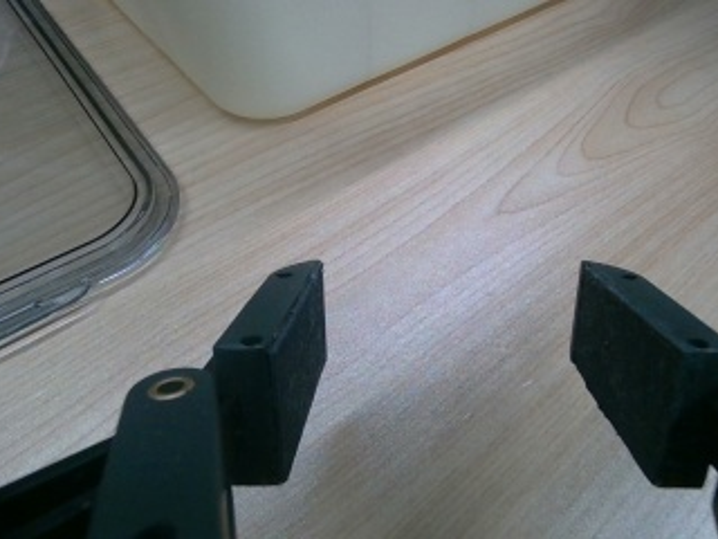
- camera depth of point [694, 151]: 173 mm
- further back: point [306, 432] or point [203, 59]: Point [203, 59]
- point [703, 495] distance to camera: 100 mm
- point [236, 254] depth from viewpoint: 152 mm
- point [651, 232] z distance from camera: 150 mm
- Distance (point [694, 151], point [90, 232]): 212 mm
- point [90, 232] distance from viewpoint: 156 mm
